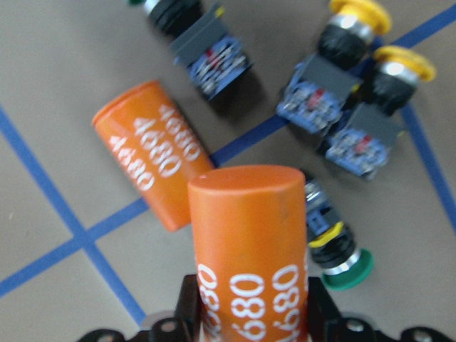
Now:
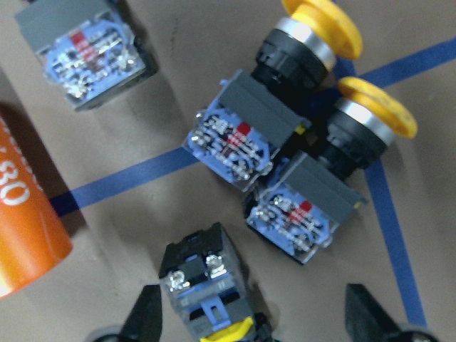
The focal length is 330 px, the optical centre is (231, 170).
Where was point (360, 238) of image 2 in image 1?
[405, 162]
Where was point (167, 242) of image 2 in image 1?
hidden
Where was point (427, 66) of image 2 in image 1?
[434, 30]
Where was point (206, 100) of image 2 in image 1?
[281, 83]
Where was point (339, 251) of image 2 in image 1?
[391, 174]
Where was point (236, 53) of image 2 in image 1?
[299, 46]
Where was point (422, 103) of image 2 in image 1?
[434, 57]
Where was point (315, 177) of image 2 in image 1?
[371, 117]
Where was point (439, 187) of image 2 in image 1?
out of view
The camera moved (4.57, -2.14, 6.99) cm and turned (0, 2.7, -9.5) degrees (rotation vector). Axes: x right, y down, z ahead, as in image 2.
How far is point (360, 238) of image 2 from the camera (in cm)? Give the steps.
Same point in image 1: (405, 162)
Lens distortion: small
Without the rotation = (405, 162) rotated by (0, -2.7, 9.5) degrees = (385, 189)
Parallax in y = 189 - 238 = -49 px
Pixels from centre = 189 - 170 = 19 px
Depth = (focal length * move down - pixels from centre * move ahead) / parallax = (330 * (-2.14) - 19 * 6.99) / (-49) = (-706.2 - 132.81) / (-49) = -839.01 / (-49) = 17.1 cm
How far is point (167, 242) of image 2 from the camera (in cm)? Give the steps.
Same point in image 1: hidden, so can't triangulate
Estimated depth ~ 16.7 cm
